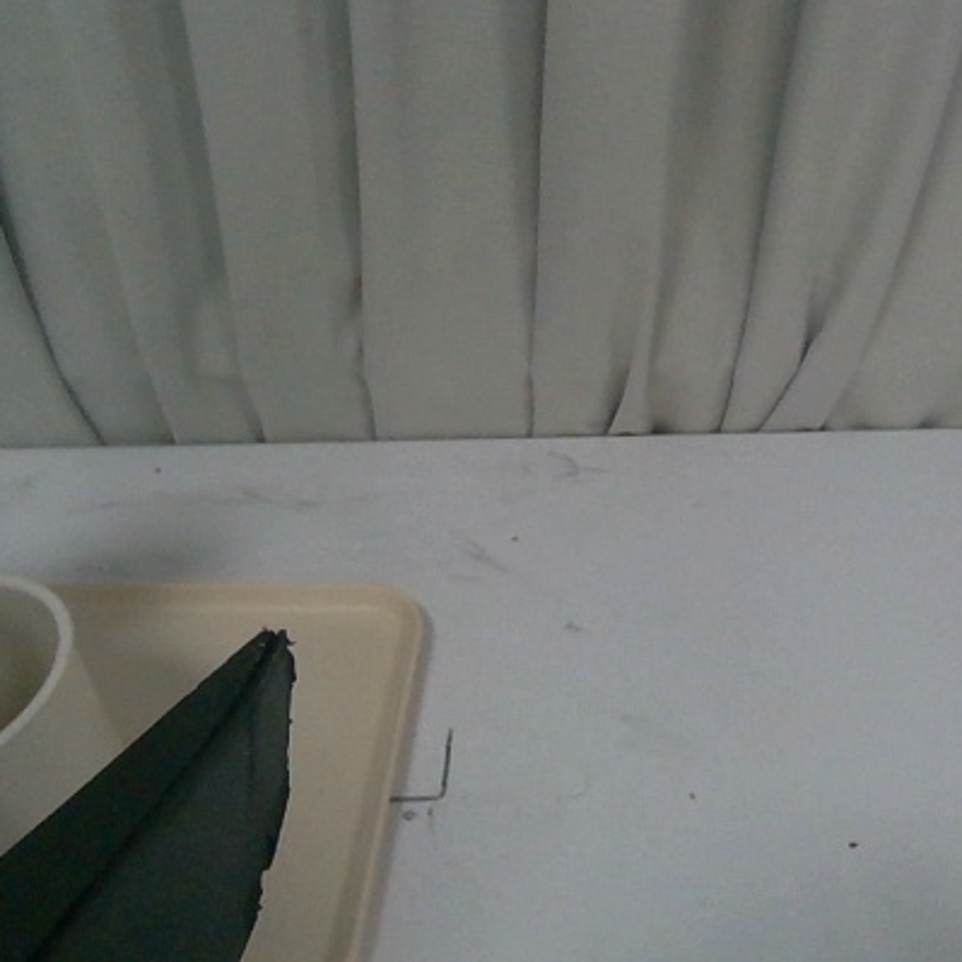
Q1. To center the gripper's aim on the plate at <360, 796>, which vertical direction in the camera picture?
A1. Down

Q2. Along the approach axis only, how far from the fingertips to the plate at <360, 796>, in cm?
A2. 18.6 cm

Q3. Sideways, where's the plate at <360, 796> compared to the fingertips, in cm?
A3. Left by 9.3 cm

